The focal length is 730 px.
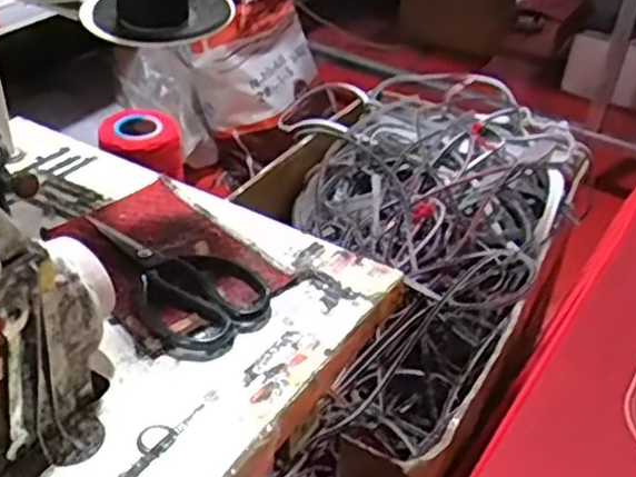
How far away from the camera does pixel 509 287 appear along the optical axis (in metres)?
1.039

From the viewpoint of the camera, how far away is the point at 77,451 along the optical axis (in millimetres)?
506

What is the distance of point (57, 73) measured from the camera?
6.737ft

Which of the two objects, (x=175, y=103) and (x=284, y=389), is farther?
(x=175, y=103)

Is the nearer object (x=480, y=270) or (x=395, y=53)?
(x=480, y=270)

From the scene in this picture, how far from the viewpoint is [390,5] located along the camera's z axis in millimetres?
2532

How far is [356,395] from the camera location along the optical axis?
979 mm

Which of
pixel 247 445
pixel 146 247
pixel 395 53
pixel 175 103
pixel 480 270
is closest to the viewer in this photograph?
pixel 247 445

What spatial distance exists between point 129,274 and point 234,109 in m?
1.294

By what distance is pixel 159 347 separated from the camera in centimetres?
57.6

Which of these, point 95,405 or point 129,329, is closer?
point 95,405

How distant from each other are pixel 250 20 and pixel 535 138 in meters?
0.880

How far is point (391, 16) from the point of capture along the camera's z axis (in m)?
2.571

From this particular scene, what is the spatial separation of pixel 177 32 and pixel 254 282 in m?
0.219

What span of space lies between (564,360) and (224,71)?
1039 mm

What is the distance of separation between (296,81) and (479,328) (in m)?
1.167

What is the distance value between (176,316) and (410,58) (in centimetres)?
223.2

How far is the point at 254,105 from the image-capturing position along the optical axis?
1842mm

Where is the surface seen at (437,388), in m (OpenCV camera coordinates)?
(0.160, 0.201, 0.980)

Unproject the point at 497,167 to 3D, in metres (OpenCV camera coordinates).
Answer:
(0.264, -0.105, 1.082)

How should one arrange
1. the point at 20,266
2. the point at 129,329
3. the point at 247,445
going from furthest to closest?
1. the point at 129,329
2. the point at 247,445
3. the point at 20,266

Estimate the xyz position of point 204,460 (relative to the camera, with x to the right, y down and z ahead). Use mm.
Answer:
(-79, 153, 500)

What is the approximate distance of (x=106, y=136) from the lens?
1.077 metres
